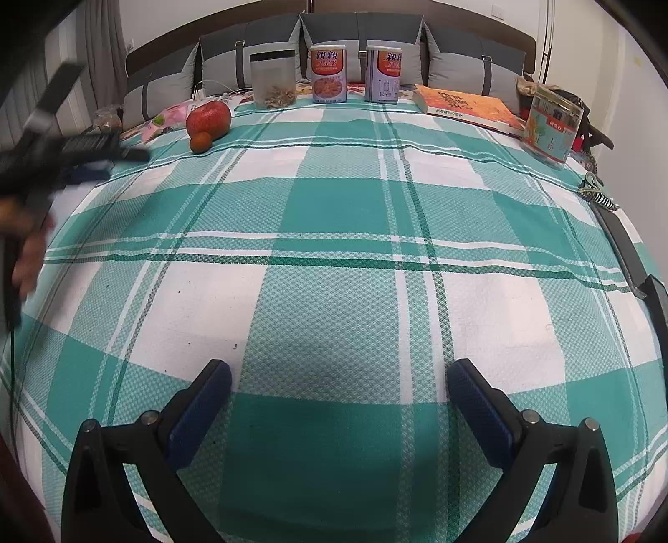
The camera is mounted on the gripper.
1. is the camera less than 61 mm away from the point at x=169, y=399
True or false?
false
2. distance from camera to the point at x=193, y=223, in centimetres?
17.7 cm
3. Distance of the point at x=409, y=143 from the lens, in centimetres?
25.6 cm
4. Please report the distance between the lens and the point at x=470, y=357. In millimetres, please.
111 mm
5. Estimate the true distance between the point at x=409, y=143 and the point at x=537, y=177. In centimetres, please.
17.8 cm
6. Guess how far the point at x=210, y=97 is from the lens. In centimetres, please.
85.8 cm
